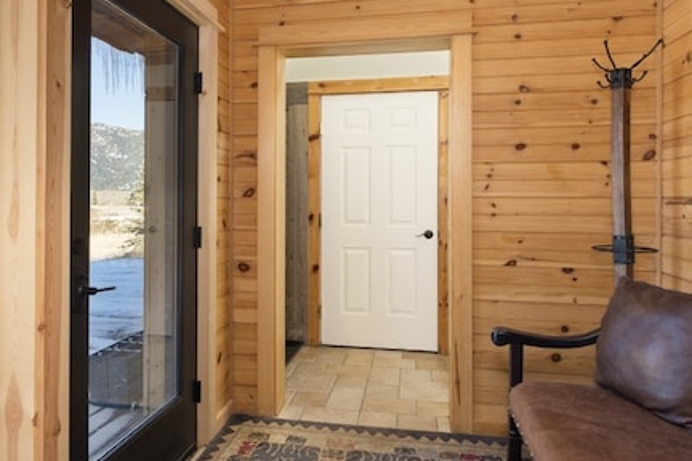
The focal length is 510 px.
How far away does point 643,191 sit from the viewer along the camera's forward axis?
2.47 metres

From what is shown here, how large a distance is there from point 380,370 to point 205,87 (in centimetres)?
222

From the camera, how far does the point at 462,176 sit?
2.55m

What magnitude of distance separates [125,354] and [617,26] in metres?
2.60

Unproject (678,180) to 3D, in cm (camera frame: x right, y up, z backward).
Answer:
(144, 23, -233)

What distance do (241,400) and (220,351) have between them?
1.14ft

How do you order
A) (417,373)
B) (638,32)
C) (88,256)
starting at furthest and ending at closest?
(417,373) → (638,32) → (88,256)

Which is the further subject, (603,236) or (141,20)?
(603,236)

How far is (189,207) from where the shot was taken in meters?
2.31

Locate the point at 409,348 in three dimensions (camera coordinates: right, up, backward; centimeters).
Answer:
(47, -88, -400)

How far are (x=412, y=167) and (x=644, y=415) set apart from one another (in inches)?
99.5

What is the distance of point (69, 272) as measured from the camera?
4.82 ft

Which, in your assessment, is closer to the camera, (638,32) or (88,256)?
(88,256)

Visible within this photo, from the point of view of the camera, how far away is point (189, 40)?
225 centimetres

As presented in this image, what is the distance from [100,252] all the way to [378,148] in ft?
8.50

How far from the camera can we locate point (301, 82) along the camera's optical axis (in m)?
3.95

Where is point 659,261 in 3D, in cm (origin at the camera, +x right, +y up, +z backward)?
(144, -14, -249)

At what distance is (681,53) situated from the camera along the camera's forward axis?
2.27 meters

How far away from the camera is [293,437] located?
254cm

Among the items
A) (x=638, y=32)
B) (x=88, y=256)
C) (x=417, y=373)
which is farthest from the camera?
(x=417, y=373)

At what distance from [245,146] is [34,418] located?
5.57ft

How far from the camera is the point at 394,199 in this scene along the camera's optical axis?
3950 millimetres

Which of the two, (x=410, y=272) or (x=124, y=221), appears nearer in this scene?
(x=124, y=221)
